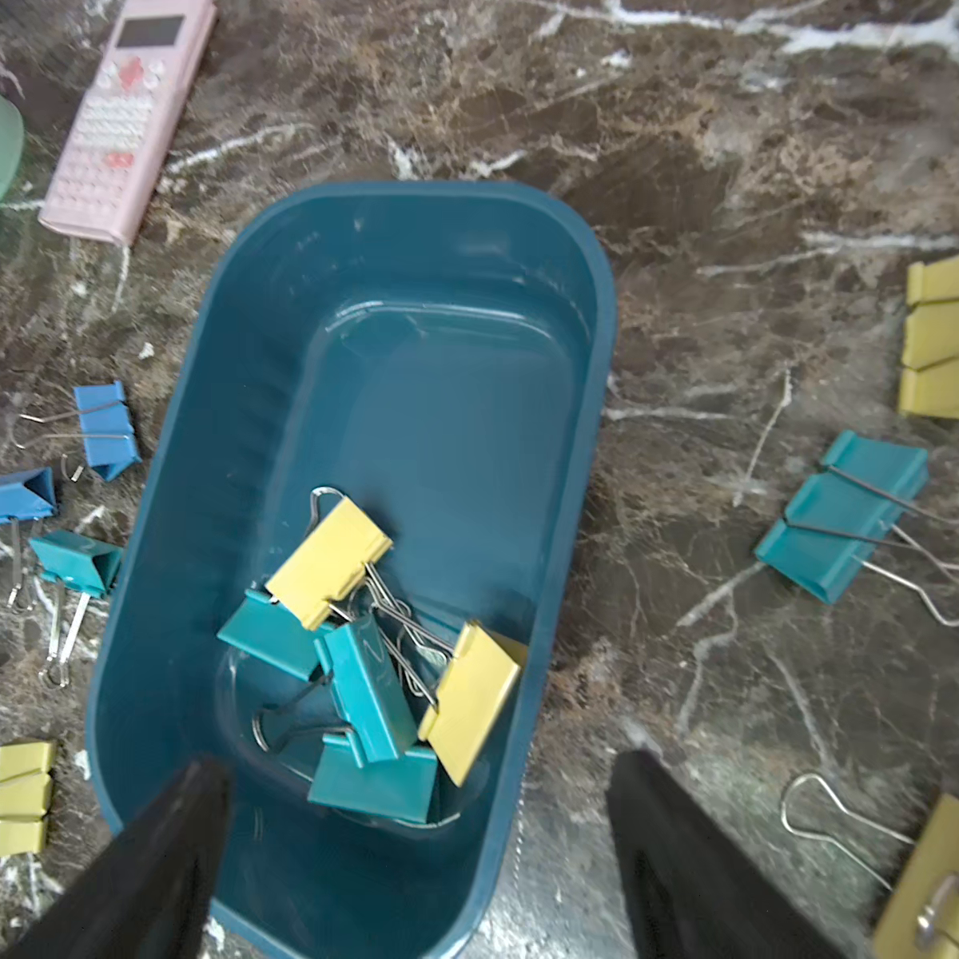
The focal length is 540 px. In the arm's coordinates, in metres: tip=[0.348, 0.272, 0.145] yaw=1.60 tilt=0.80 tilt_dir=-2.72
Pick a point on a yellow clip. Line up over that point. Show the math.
Yellow clip: pixel (477, 684)
Where the gripper would land: (495, 729)
Gap right in the image ≈ -0.016 m
Gap up in the image ≈ 0.007 m
Image right, in the arm's axes = (cos(yaw), sin(yaw)) = (cos(1.60), sin(1.60)) = (-0.029, 1.000)
Image up, in the arm's axes = (-sin(yaw), cos(yaw)) = (-1.000, -0.029)
Move = gap right * image right + gap up * image up = -0.016 * (-0.029, 1.000) + 0.007 * (-1.000, -0.029) = (-0.007, -0.016) m
Goal = tip + move = (0.348, 0.272) + (-0.007, -0.016) = (0.341, 0.256) m
Distance to move = sqrt((-0.007)^2 + (-0.016)^2) = 0.017 m
Lined up before moving (within 0.02 m)? 0.017 < 0.02, so yes
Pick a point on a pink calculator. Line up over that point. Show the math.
Pink calculator: pixel (131, 105)
Where the gripper would land: (495, 729)
Gap right in the image ≈ -0.233 m
Gap up in the image ≈ 0.332 m
Image right, in the arm's axes = (cos(yaw), sin(yaw)) = (cos(1.60), sin(1.60)) = (-0.029, 1.000)
Image up, in the arm's axes = (-sin(yaw), cos(yaw)) = (-1.000, -0.029)
Move = gap right * image right + gap up * image up = -0.233 * (-0.029, 1.000) + 0.332 * (-1.000, -0.029) = (-0.325, -0.243) m
Goal = tip + move = (0.348, 0.272) + (-0.325, -0.243) = (0.023, 0.029) m
Distance to move = sqrt((-0.325)^2 + (-0.243)^2) = 0.406 m
Lined up before moving (within 0.02 m)? 0.406 >= 0.02, so no
